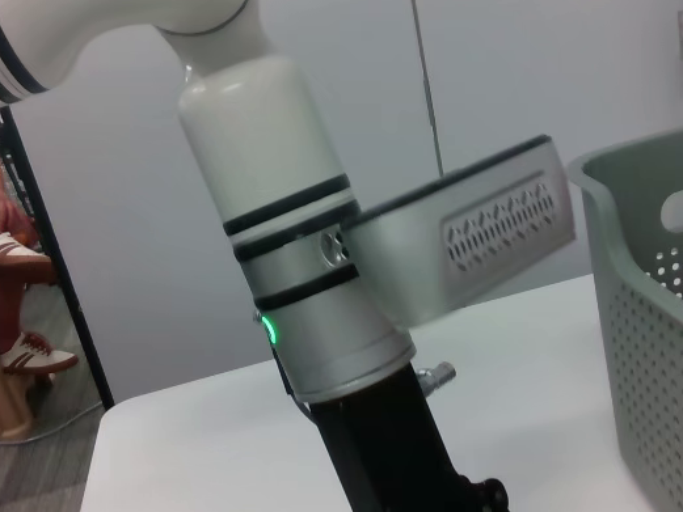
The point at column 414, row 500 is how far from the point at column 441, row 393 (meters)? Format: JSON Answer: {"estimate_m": 0.274}
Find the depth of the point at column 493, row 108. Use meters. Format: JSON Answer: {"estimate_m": 0.774}
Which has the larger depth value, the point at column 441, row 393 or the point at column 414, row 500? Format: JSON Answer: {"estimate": "point at column 441, row 393"}
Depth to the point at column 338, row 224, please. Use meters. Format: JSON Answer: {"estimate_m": 0.331}
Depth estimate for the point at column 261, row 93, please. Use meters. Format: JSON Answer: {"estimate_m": 0.330}
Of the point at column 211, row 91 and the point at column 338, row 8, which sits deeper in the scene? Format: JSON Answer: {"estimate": "point at column 338, row 8"}
